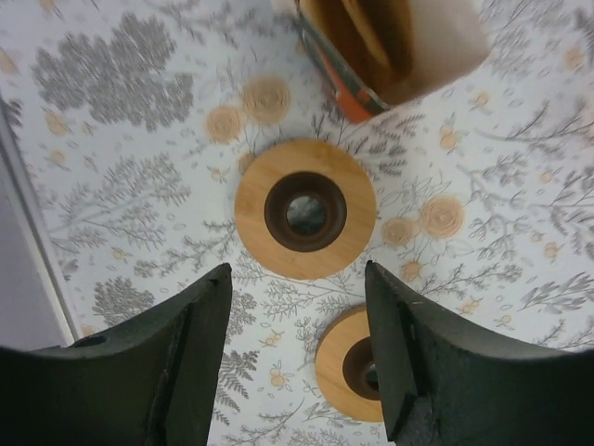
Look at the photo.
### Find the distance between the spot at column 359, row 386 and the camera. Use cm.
Approx. 34.1 cm.

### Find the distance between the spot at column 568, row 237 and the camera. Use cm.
Approx. 32.5 cm.

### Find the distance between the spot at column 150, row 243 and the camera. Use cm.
Approx. 32.6 cm.

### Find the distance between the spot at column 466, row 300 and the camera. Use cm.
Approx. 33.8 cm.

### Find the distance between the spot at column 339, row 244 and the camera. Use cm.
Approx. 31.3 cm.

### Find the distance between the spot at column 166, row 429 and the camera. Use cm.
Approx. 7.7 cm.

